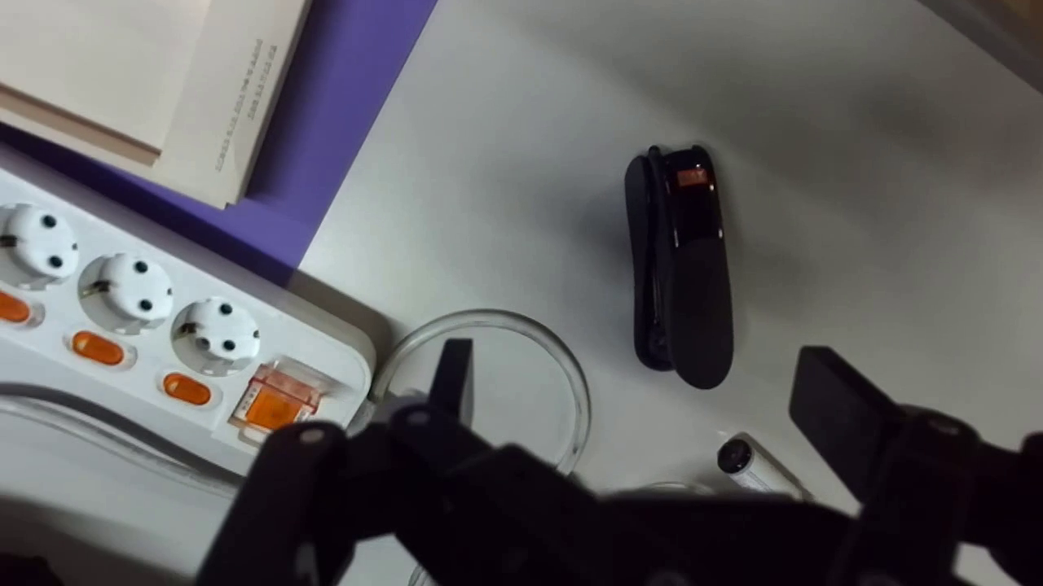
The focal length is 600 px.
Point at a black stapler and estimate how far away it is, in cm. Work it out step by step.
Location: (682, 287)
Opposite edges: (672, 153), (686, 382)
Size in the image = √((686 − 672)² + (382 − 153)²) = 229 px
Actual size ≈ 12.0 cm
Distance from the camera = focal length × actual size ÷ size in the image = 600 × 12.0 ÷ 229 = 31.4 cm
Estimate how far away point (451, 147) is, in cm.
32.0
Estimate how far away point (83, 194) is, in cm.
27.9
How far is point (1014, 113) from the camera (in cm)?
37.3
